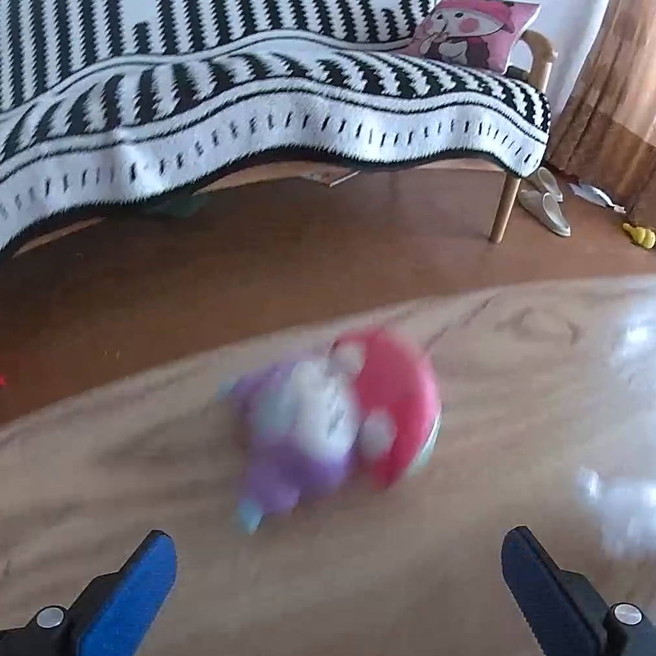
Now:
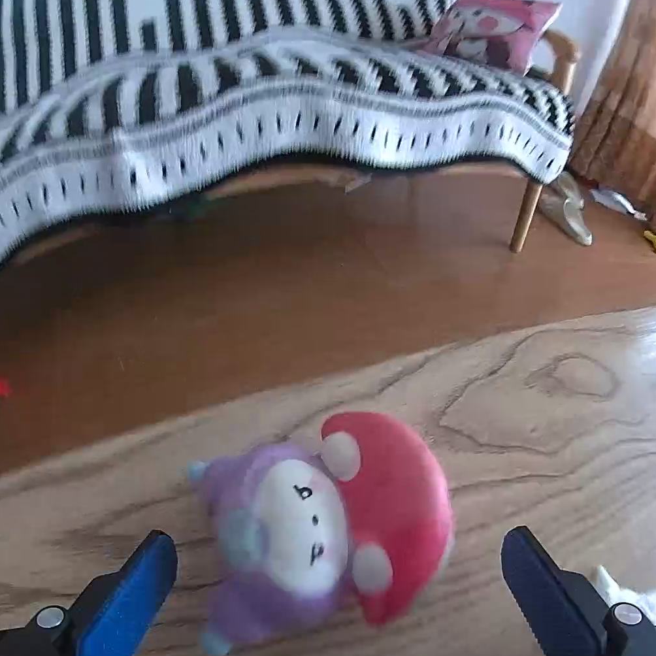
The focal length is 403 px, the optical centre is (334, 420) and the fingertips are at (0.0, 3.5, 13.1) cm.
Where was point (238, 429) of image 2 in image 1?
[259, 356]
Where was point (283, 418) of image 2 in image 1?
[294, 352]
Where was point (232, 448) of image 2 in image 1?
[256, 367]
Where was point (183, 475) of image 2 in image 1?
[214, 391]
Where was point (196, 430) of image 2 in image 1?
[221, 362]
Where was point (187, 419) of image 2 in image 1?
[211, 355]
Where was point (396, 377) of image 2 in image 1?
[386, 321]
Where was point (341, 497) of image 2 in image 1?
[352, 384]
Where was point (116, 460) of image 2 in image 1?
[147, 392]
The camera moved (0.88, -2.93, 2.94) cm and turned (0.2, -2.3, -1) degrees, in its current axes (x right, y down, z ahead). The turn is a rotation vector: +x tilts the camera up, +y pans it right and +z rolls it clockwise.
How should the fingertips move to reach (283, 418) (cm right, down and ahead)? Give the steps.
Same point in image 1: (294, 352)
Lens distortion: small
Corrected for the turn = (294, 352) rotated by (-0.2, 2.3, 1) degrees = (311, 353)
Shift in y = 353 - 418 = -65 px
Pixels from centre = 353 - 420 = -67 px
Depth = (focal length * move down - pixels from centre * move ahead) / shift = (403 * (-2.93) - (-67) * 2.94) / (-65) = (-1180.79 - (-196.98)) / (-65) = -983.81 / (-65) = 15.1 cm
Right of the camera = (x - centre x) * depth / focal length = (283 - 334) * 15.1 / 403 = -1.9 cm
Down from the camera = (y - centre y) * depth / focal length = (418 - 420) * 15.1 / 403 = -0.1 cm
Offset = (right, down, depth) - fingertips = (-1.9, -0.1, 15.1) - (0.0, 3.5, 13.1) = (-1.9, -3.6, 2.0) cm
If I closed now, would that point be between the fingertips? no
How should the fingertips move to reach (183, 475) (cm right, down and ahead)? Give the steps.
Same point in image 1: (214, 391)
Lens distortion: small
Corrected for the turn = (214, 391) rotated by (-0.2, 2.3, 1) degrees = (232, 391)
Shift in y = 391 - 475 = -84 px
Pixels from centre = 391 - 420 = -29 px
Depth = (focal length * move down - pixels from centre * move ahead) / shift = (403 * (-2.93) - (-29) * 2.94) / (-84) = (-1180.79 - (-85.26)) / (-84) = -1095.53 / (-84) = 13.0 cm
Right of the camera ≈ -5.2 cm
Down from the camera ≈ 1.9 cm
Offset = (right, down, depth) - fingertips = (-5.2, 1.9, 13.0) - (0.0, 3.5, 13.1) = (-5.2, -1.6, -0.1) cm
If I closed now, would that point be between the fingertips? no
